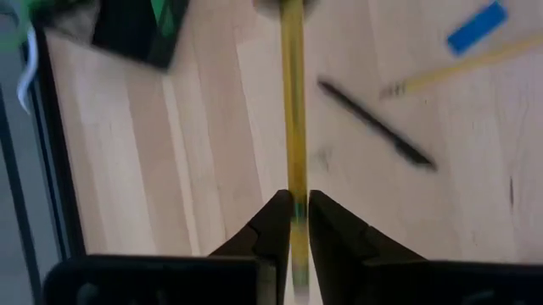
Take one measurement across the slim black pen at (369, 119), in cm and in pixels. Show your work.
True size ≈ 14.5 cm
Endpoints: (319, 80), (434, 170)
Size in pixels = √((434 − 319)² + (170 − 80)²) = 146 px
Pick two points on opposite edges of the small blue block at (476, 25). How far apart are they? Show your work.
True size ≈ 1.9 cm
Endpoints: (470, 18), (483, 35)
Size in pixels = √((483 − 470)² + (35 − 18)²) = 21 px
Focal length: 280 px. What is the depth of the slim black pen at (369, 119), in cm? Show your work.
Depth = focal length × true size / size in pixels = 280 × 14.5 / 146 = 27.8 cm
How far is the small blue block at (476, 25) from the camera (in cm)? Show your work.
Depth = focal length × true size / size in pixels = 280 × 1.9 / 21 = 25.3 cm
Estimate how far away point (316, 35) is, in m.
0.281
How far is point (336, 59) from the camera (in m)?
0.279
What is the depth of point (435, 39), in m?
0.261
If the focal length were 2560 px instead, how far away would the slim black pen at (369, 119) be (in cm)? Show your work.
Depth = focal length × true size / size in pixels = 2560 × 14.5 / 146 = 254.2 cm
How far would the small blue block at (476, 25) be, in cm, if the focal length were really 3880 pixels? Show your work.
Depth = focal length × true size / size in pixels = 3880 × 1.9 / 21 = 351.0 cm
